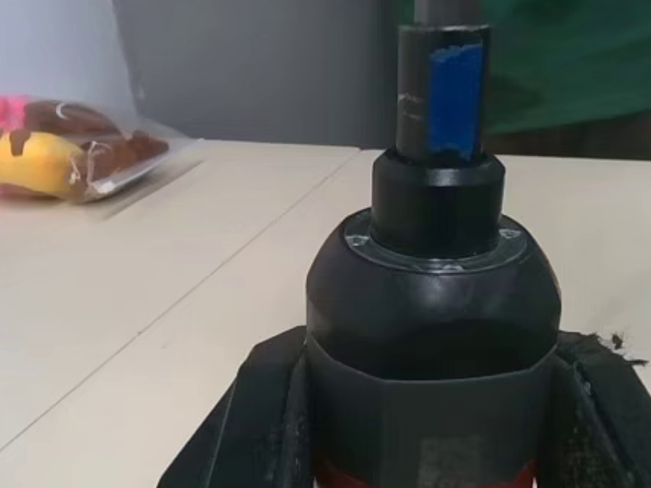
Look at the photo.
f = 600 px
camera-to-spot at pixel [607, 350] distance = 7.7 cm
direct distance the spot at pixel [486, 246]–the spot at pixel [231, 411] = 3.6 cm
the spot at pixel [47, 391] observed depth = 30.4 cm
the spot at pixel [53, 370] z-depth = 32.1 cm
